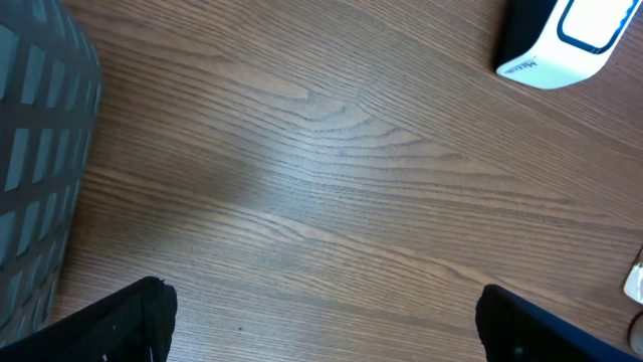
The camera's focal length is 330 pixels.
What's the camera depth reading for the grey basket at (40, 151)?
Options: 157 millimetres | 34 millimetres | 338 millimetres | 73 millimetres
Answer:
157 millimetres
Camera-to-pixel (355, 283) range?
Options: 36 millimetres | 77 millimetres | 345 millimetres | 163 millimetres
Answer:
345 millimetres
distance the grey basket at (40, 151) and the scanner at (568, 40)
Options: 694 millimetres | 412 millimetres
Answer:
412 millimetres
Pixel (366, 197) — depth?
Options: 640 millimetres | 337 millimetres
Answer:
337 millimetres
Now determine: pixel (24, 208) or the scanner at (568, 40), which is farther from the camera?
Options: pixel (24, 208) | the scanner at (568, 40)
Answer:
the scanner at (568, 40)
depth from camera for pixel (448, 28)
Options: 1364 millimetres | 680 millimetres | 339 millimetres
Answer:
339 millimetres
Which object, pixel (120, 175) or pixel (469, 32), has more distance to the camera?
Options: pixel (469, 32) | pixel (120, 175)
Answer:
pixel (469, 32)
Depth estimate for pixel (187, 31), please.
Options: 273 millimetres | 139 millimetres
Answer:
273 millimetres
